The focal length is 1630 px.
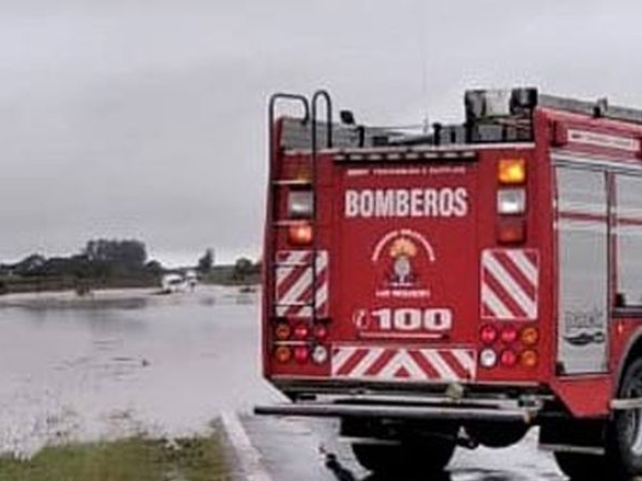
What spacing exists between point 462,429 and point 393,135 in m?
2.62

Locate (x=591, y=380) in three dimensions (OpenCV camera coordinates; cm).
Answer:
(217, 113, 1312)

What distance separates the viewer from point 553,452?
14229 mm

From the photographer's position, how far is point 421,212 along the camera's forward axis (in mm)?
13201

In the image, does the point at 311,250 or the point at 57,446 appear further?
the point at 57,446

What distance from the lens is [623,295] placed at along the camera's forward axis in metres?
13.7

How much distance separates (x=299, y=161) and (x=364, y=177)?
0.61 m

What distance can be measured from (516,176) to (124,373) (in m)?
24.9

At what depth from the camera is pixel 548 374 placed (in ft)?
41.4

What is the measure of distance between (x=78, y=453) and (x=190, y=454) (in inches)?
53.9

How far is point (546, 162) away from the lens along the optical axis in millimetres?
12707

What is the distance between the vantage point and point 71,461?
16.5m

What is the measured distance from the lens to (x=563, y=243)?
505 inches

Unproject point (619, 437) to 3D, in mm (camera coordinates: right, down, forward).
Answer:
(2507, 1657, 13677)

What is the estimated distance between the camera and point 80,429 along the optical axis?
73.8 ft

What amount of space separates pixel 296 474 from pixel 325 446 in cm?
249

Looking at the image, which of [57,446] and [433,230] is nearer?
[433,230]

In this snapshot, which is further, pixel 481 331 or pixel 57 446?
pixel 57 446

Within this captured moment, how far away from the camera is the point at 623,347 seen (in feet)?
44.7

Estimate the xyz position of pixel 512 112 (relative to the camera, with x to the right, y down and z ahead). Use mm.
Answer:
(1515, -1016, 12952)

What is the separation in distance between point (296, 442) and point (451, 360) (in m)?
5.08
